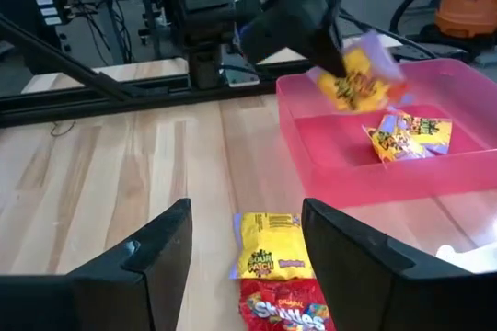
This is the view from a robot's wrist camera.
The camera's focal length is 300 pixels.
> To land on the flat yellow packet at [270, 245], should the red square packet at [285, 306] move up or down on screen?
Up
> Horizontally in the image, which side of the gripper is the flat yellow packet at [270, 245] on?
Right
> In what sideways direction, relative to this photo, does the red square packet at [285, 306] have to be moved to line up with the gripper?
Left
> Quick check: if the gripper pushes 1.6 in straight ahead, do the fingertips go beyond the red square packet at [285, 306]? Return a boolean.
False
